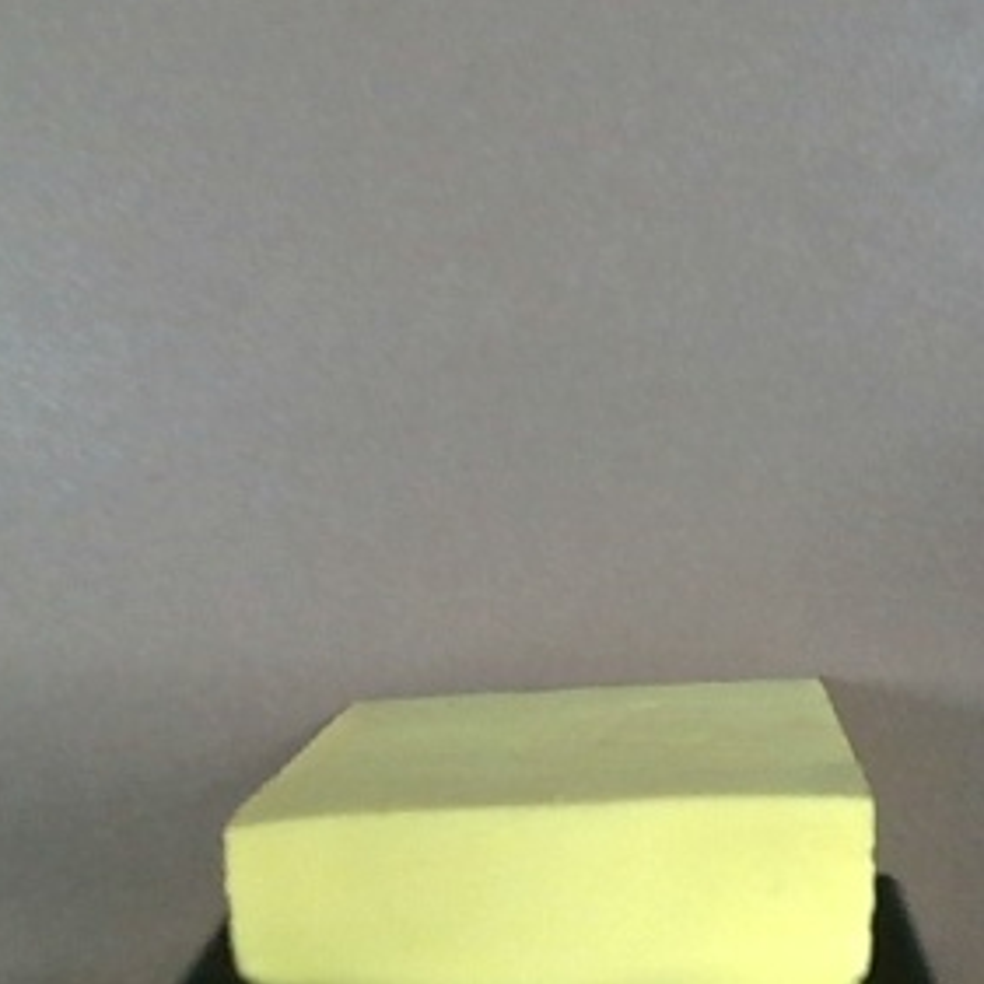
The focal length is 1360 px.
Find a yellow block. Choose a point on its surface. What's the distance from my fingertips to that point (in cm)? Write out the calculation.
Where the fingertips would meet: pixel (574, 929), depth ≈ 16.4 cm
Yellow block: pixel (558, 929), depth ≈ 12.7 cm
Forward = object depth - fingertip depth = 12.7 - 16.4 = -3.7 cm
Right of the fingertips ≈ 0.1 cm
Down from the fingertips ≈ -1.3 cm
Total distance = √(forward² + right² + down²) = √((-3.7)² + 0.1² + (-1.3)²) = 3.9 cm
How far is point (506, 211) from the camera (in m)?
0.186
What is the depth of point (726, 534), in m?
0.186
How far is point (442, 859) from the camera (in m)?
0.127
